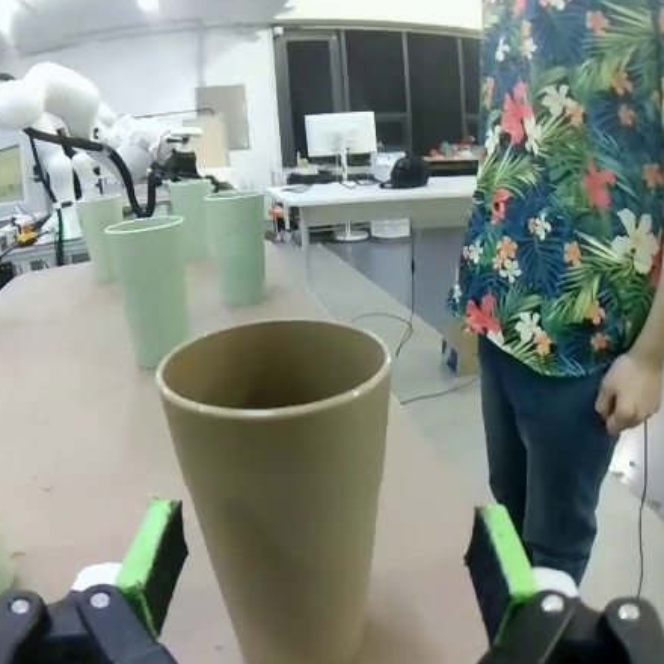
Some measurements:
[request] Would you mind estimating how wide the brown cup is? I need it in cm. Digits only.
[reply] 7.2
[request] Tell me how far into the scene the brown cup sits, measured from the camera. I need it in cm. Digits only.
[reply] 17.4
